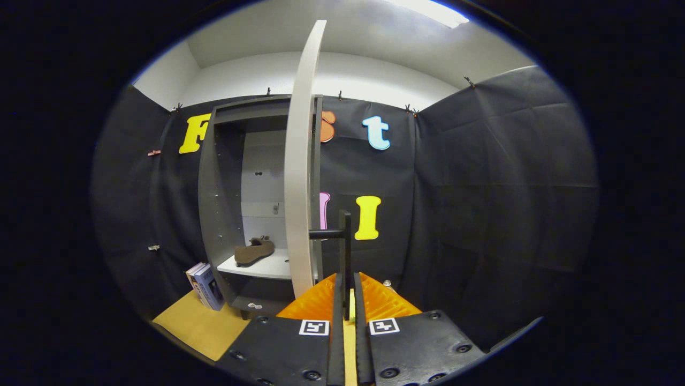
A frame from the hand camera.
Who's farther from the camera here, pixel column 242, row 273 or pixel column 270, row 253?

pixel column 270, row 253

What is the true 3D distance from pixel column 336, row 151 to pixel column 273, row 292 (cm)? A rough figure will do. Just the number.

92

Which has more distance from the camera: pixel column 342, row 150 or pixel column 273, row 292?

pixel column 342, row 150

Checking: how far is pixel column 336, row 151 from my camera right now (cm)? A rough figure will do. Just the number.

102

